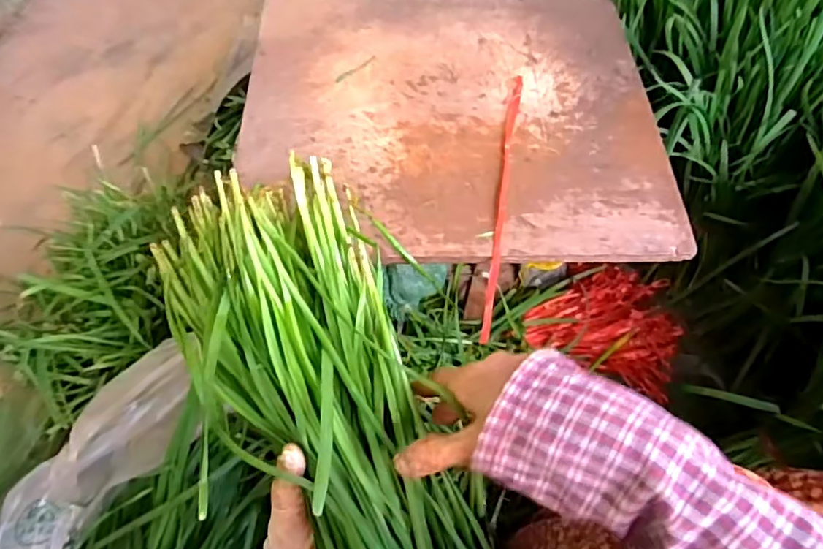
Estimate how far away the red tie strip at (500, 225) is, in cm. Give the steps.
Endpoints: (517, 76), (485, 344)
Real size ≈ 26.2 cm
Size in pixels = √((517 - 485)² + (344 - 76)²) = 270 px
Focal length ≈ 540 px
Distance = focal length × real size / size in pixels = 540 × 26.2 / 270 = 52.4 cm
